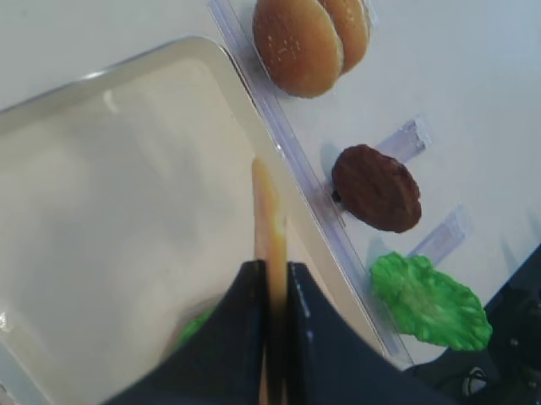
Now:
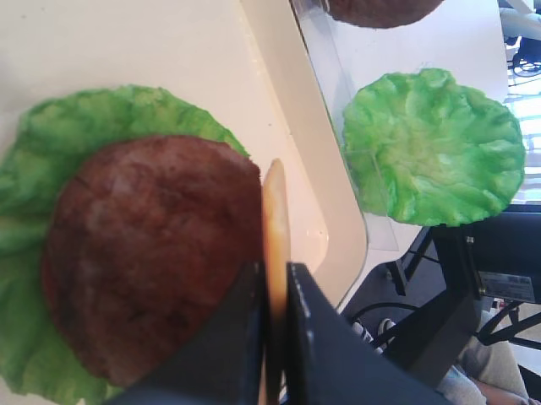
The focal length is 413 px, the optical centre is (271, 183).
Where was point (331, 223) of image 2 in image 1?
hidden
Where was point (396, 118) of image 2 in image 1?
[404, 277]
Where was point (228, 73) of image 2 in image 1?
hidden
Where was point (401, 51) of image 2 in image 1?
[430, 204]
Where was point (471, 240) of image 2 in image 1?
[514, 342]
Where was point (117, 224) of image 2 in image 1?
hidden
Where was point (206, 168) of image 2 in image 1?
hidden
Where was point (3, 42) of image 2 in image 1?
[179, 286]
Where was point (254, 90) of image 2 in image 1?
hidden
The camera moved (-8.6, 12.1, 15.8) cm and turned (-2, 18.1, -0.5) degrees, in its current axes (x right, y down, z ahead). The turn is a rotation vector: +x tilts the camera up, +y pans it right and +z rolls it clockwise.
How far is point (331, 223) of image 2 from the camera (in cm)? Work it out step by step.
In image 1: hidden, so can't triangulate
Depth ≈ 27.7 cm
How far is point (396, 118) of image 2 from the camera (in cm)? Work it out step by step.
In image 1: (404, 277)
Lens distortion: small
With the camera's turn undone = (404, 277) rotated by (2, -18.1, 0.5) degrees = (268, 258)
Disparity in y = 258 - 118 = 140 px
Pixels from centre = 258 - 183 = 75 px
Depth = (focal length · move down - pixels from centre · move ahead) / disparity = (413 · 12.1 - 75 · 15.8) / 140 = (4997.3 - 1185) / 140 = 3812.3 / 140 = 27.2 cm
